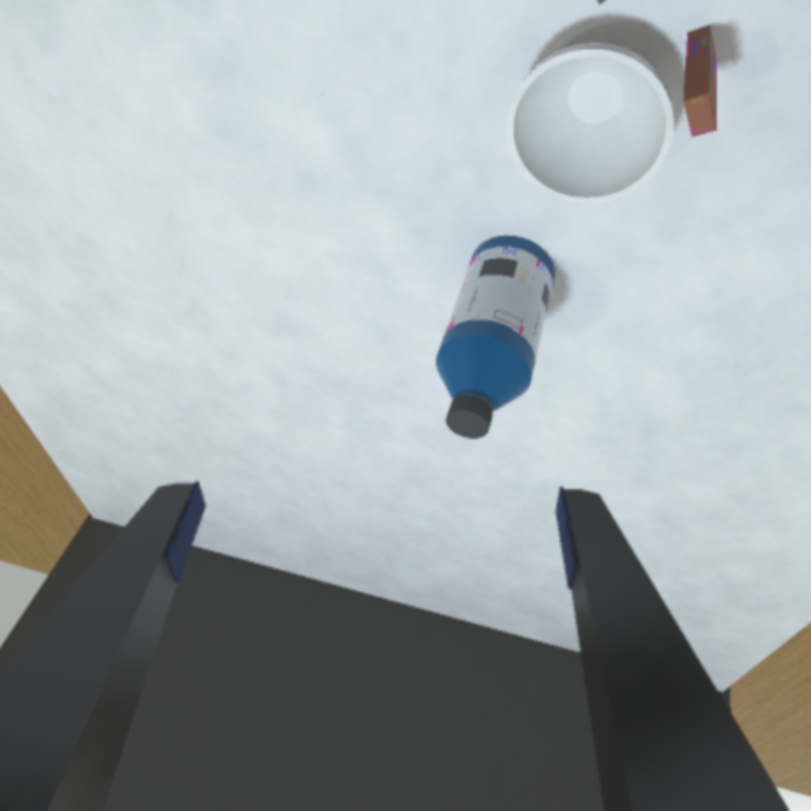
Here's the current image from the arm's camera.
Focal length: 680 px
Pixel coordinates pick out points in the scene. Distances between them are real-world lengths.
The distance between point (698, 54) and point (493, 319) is 8 inches.
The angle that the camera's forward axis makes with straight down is 54 deg.
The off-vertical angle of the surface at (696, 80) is 0 deg.
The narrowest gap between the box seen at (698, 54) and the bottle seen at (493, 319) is 6 inches.
